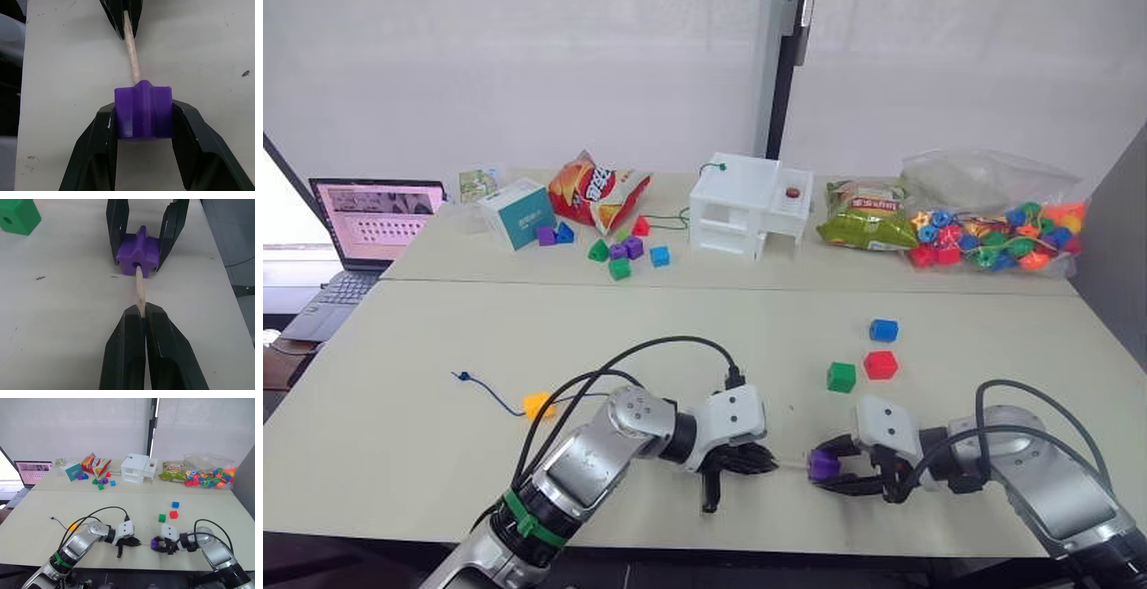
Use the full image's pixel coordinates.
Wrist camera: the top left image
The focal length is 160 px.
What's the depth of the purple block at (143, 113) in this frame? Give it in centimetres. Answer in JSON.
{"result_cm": 7.6}
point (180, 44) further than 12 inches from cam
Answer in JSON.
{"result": false}
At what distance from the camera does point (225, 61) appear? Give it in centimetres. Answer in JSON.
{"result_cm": 11.2}
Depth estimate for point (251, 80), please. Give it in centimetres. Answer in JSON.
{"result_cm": 10.6}
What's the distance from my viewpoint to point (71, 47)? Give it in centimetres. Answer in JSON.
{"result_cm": 12.1}
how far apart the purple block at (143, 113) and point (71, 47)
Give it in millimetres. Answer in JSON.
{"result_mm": 82}
